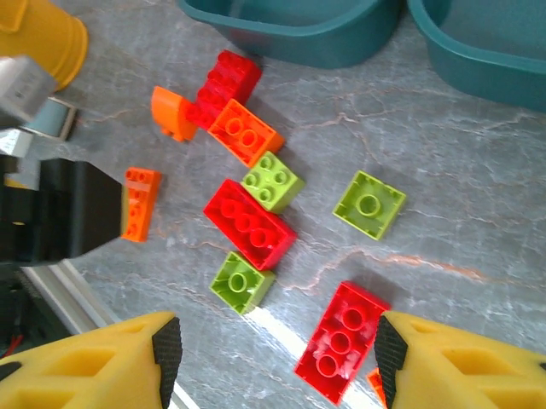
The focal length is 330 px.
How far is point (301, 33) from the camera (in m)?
0.183
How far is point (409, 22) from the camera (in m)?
0.226
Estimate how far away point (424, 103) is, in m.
0.215
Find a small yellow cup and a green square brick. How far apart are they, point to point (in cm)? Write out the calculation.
Small yellow cup: at (43, 34), depth ≈ 32.8 cm
Green square brick: at (241, 281), depth ≈ 23.5 cm
Difference in the image plane ≈ 30.4 cm
Depth difference = 32.8 − 23.5 = 9.3 cm
Straight-line distance = √(difference in the image plane² + depth difference²) = √(30.4² + 9.3²) = 31.8 cm
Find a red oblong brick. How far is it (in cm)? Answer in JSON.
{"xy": [341, 341], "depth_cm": 19.7}
